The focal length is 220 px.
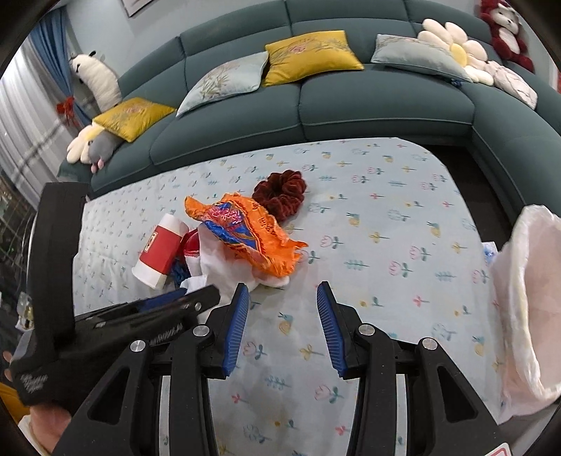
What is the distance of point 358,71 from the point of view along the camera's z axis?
632 millimetres

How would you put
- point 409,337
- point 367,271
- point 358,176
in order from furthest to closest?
point 358,176 > point 367,271 > point 409,337

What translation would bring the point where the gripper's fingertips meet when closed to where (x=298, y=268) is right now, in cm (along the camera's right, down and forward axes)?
(1.6, -0.3, 9.3)

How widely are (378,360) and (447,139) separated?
93.4cm

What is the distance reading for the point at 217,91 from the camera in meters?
0.75

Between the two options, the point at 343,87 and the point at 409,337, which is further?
the point at 343,87

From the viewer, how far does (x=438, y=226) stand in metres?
0.20

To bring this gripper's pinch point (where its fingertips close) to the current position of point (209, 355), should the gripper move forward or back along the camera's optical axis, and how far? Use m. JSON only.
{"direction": "back", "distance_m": 0.060}

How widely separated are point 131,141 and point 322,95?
101.6cm

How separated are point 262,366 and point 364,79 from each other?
34.20 inches

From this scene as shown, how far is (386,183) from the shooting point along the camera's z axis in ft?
0.85

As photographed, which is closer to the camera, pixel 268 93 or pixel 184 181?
pixel 184 181

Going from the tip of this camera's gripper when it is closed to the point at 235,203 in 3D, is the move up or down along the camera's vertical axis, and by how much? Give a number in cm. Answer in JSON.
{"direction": "up", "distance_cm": 7.0}

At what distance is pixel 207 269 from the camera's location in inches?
7.41

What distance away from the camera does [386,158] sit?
287mm

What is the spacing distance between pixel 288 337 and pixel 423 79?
3.119 ft

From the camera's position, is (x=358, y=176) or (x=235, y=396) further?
(x=358, y=176)

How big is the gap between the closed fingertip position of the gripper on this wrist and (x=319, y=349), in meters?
0.08

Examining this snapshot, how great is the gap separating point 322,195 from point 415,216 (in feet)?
0.40

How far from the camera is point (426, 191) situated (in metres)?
0.23

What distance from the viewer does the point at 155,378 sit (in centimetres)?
6.2

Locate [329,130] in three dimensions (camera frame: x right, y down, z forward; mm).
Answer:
(162, -360, 669)

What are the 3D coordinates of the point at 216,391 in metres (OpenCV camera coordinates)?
(-0.063, 0.149, 0.164)

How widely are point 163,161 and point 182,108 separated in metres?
0.27

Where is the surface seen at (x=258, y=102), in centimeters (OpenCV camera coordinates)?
(-8.5, -49.5, 69.3)

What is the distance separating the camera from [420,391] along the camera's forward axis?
0.05 meters

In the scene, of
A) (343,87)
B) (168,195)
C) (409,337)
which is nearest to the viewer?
(409,337)
